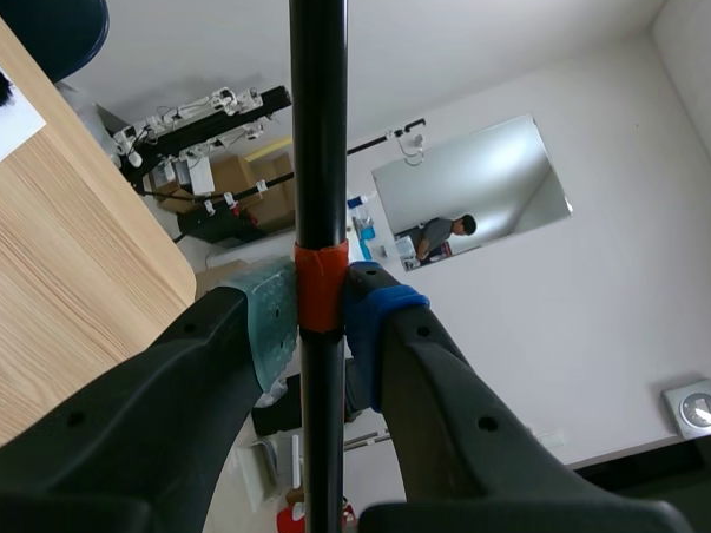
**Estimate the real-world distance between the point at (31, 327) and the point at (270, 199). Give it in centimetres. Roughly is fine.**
Roughly 212 centimetres

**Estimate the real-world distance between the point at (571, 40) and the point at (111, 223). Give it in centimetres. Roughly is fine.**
Roughly 252 centimetres

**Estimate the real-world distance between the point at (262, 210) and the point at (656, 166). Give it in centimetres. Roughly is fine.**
Roughly 212 centimetres

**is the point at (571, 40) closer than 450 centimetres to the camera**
Yes

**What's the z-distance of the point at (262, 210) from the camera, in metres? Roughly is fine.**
Roughly 2.48 metres

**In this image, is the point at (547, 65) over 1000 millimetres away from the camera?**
Yes

